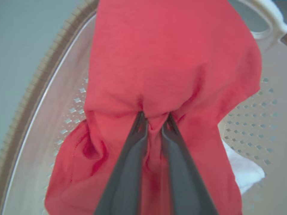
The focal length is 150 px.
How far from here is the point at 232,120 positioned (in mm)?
201

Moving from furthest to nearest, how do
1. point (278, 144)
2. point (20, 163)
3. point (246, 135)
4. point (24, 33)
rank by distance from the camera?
1. point (24, 33)
2. point (246, 135)
3. point (20, 163)
4. point (278, 144)

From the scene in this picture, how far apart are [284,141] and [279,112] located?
0.03 metres

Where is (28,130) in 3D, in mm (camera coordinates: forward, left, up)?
(145, 107, -21)

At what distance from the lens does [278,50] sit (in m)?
0.11

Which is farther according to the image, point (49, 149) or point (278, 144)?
point (49, 149)

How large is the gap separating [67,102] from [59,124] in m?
0.03

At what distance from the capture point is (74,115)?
191 mm

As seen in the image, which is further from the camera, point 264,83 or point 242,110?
point 242,110

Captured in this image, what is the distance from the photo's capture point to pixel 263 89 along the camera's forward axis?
147mm

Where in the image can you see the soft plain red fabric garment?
(174,59)

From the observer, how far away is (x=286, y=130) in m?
0.12

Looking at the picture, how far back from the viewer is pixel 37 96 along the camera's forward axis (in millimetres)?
141

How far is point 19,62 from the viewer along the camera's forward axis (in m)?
0.26

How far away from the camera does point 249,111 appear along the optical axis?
171mm

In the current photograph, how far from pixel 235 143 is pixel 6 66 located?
377 mm

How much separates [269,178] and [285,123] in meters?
0.06

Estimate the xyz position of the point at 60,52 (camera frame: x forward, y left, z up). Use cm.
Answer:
(14.1, 7.6, 5.1)
